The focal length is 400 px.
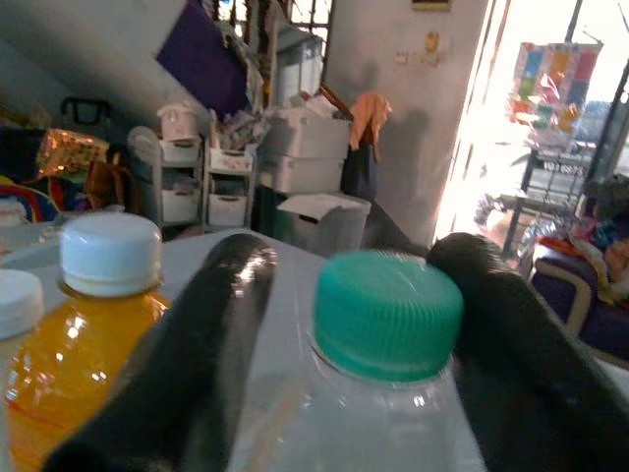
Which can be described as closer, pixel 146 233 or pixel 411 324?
pixel 411 324

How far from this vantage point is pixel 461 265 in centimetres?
8.4

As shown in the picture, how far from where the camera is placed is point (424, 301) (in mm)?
75

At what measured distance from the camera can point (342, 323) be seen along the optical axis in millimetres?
81

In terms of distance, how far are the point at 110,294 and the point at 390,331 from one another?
0.319 ft

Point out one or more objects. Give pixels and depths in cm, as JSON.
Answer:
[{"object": "green cap", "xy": [387, 309], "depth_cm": 7.6}]

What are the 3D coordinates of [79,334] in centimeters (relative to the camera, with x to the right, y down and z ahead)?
(-7.8, 3.5, 13.2)

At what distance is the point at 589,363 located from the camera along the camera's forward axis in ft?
0.213

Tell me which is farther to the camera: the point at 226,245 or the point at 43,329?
the point at 43,329

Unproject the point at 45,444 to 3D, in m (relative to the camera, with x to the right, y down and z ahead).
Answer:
(-0.087, 0.070, 0.130)

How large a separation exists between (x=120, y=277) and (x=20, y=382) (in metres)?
0.052

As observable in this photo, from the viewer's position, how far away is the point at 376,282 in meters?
0.083

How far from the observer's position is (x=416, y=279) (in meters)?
0.082

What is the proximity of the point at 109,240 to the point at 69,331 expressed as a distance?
0.037 meters

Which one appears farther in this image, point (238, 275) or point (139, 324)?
point (139, 324)

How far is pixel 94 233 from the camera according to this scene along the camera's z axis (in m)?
0.125

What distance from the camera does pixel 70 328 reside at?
0.133 metres
